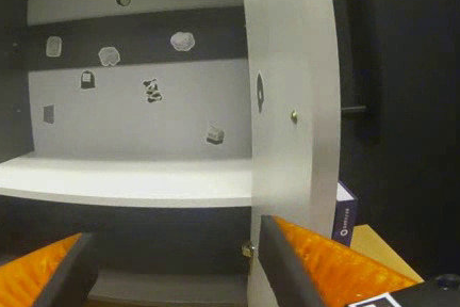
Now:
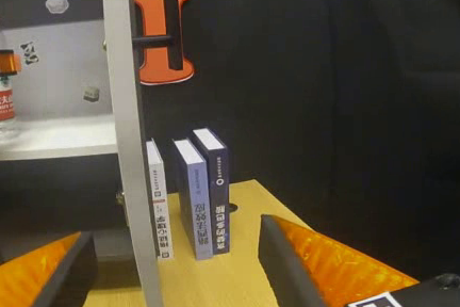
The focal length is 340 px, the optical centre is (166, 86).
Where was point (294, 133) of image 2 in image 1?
[413, 179]
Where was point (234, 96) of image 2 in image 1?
[359, 140]
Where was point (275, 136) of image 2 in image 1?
[394, 183]
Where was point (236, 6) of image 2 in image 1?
[364, 44]
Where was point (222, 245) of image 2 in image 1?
hidden
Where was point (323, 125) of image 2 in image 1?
[441, 170]
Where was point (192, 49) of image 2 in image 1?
hidden
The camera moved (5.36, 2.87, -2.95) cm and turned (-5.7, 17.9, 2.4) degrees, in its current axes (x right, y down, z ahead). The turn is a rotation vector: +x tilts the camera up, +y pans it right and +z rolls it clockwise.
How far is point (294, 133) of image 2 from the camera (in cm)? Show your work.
Match in image 1: (413, 179)
Lens distortion: too large to triangulate
Depth ≈ 103.3 cm
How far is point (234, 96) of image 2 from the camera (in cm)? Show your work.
Match in image 1: (359, 140)
Lens distortion: too large to triangulate
Depth ≈ 99.1 cm
